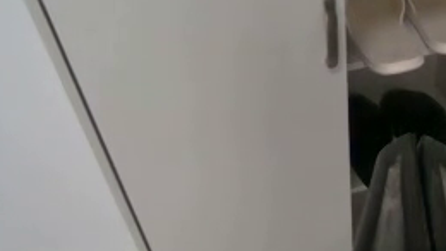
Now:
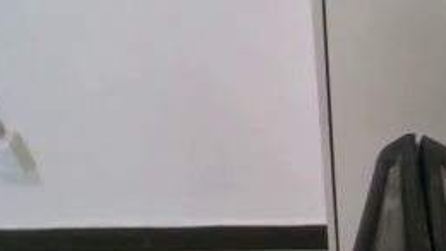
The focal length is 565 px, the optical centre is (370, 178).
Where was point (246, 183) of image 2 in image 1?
[66, 234]
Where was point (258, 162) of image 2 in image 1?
[72, 210]
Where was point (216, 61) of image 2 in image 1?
out of view
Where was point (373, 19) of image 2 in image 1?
[114, 44]
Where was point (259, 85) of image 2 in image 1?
[48, 129]
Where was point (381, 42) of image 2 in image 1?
[132, 65]
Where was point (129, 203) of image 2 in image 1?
out of view
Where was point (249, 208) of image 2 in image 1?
out of view
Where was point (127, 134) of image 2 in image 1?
out of view
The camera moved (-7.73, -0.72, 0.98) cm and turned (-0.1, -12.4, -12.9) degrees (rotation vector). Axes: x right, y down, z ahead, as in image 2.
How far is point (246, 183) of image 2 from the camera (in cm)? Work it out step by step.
Same point in image 1: (66, 234)
Lens distortion: small
Corrected for the turn = (66, 234) rotated by (0.1, 12.4, 12.9) degrees = (204, 178)
Disparity in x = 204 − 246 = -42 px
Pixels from centre = 204 − 370 = -166 px
Depth = (focal length × move right − pixels from centre × move ahead) / disparity = (565 × (-7.73) − (-166) × 0.98) / (-42) = (-4367.45 − (-162.68)) / (-42) = -4204.77 / (-42) = 100.1 cm
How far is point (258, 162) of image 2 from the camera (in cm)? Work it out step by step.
Same point in image 1: (72, 210)
Lens distortion: small
Corrected for the turn = (72, 210) rotated by (0.1, 12.4, 12.9) degrees = (214, 158)
Disparity in x = 214 − 258 = -44 px
Pixels from centre = 214 − 370 = -156 px
Depth = (focal length × move right − pixels from centre × move ahead) / disparity = (565 × (-7.73) − (-156) × 0.98) / (-44) = (-4367.45 − (-152.88)) / (-44) = -4214.57 / (-44) = 95.8 cm
